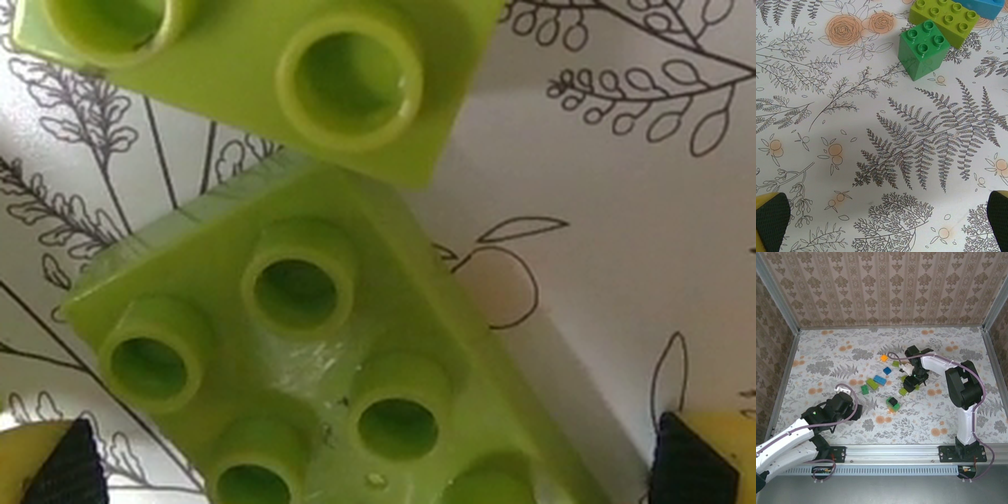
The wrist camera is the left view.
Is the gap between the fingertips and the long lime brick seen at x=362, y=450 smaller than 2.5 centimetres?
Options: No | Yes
Yes
